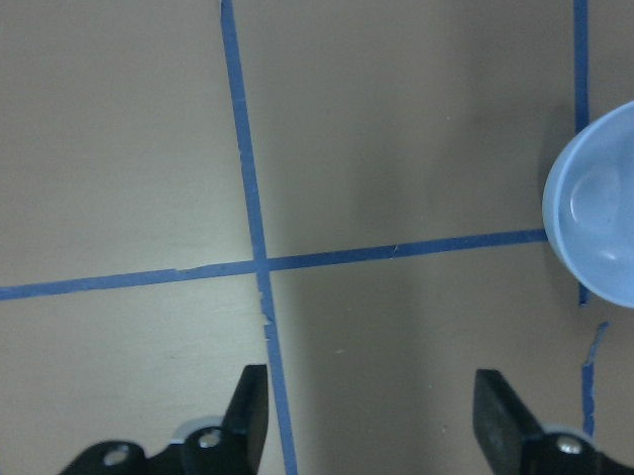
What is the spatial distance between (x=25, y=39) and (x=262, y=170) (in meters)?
0.188

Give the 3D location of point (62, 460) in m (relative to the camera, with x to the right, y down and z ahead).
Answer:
(-0.209, 0.183, 0.382)

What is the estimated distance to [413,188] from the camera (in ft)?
1.126

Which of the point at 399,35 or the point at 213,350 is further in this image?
the point at 213,350

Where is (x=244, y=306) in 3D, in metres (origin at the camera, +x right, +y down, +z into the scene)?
(-0.055, 0.053, 0.358)

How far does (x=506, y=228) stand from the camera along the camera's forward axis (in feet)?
1.141

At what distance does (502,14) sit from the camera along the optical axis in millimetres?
322

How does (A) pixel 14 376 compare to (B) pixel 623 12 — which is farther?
(A) pixel 14 376

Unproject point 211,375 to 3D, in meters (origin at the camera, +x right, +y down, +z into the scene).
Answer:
(-0.083, 0.109, 0.368)

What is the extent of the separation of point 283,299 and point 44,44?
9.75 inches

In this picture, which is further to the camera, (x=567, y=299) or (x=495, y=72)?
(x=567, y=299)

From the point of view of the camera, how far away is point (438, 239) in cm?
34.9

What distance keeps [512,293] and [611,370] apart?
0.104m

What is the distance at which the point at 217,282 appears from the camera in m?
0.355

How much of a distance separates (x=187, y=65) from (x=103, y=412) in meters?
0.277

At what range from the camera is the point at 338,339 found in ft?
1.189

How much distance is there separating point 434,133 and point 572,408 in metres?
0.245

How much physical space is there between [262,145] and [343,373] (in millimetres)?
186

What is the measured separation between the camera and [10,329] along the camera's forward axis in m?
0.363

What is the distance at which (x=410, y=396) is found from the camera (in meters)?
0.370

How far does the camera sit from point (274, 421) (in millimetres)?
374
